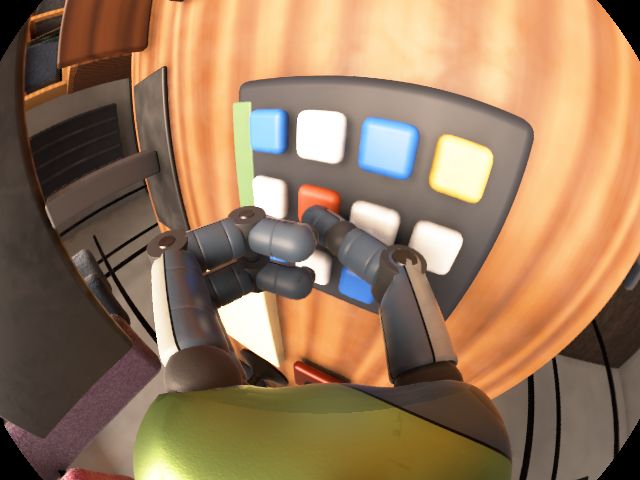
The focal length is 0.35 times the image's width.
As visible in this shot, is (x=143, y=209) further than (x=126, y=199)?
No

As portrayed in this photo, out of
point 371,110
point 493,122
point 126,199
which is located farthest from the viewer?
point 126,199

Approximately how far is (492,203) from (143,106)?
40.5 cm

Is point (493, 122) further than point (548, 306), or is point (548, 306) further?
point (548, 306)

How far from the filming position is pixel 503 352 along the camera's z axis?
0.467 ft

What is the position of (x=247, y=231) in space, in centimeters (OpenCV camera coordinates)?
(-2.8, -0.3, 8.2)

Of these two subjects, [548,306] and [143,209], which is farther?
[143,209]

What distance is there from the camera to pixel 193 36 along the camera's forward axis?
128mm

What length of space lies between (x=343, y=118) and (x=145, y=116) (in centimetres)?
31.6

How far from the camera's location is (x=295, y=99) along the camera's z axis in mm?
107

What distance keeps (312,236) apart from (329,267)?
0.234ft

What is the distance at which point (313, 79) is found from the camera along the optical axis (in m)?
0.098

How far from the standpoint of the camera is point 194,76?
0.154 m

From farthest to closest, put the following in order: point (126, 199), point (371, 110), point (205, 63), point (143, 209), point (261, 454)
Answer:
point (126, 199)
point (143, 209)
point (205, 63)
point (371, 110)
point (261, 454)

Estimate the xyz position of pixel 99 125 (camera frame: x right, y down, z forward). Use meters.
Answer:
(-2.273, -1.180, 1.226)

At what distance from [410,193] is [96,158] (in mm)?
2816

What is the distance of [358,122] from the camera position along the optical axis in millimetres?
99

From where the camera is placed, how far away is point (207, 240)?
0.238 feet

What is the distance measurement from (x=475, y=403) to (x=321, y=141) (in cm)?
11.6

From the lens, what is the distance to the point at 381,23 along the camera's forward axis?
0.079 metres

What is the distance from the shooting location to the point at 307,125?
102mm

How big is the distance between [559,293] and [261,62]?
0.287 metres

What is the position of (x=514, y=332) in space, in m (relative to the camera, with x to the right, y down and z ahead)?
(0.171, 0.081, 0.129)
